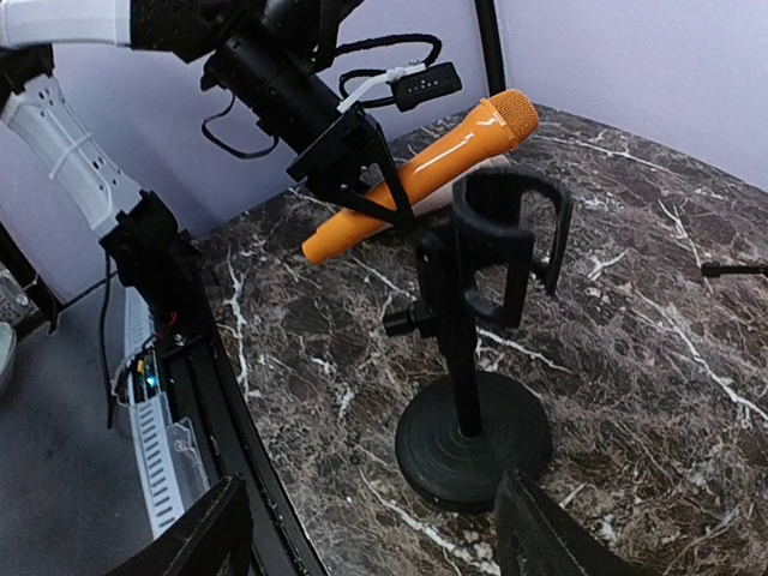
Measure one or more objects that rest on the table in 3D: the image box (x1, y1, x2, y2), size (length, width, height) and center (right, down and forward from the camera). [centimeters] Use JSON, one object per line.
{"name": "black cup holder stand", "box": [384, 169, 572, 514], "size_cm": [10.7, 10.2, 21.8], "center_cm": [4.3, 3.7, 21.6]}

